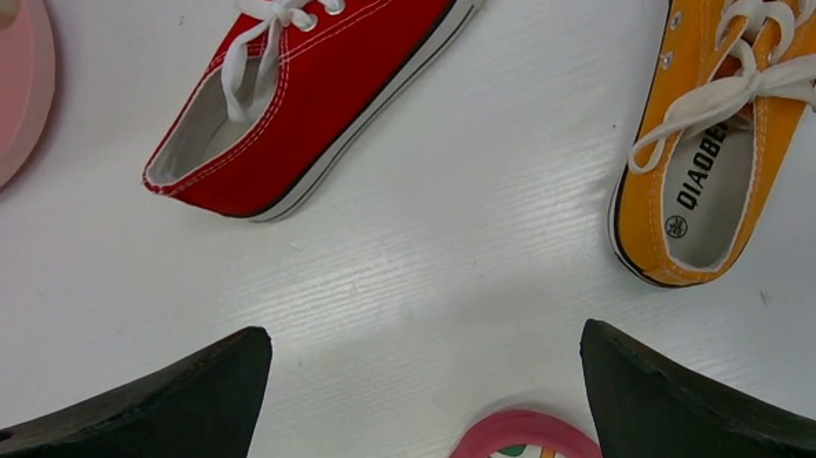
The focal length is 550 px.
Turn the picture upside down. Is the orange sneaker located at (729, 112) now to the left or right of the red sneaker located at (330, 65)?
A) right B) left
B
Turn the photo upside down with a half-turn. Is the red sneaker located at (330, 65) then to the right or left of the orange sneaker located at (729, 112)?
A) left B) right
B
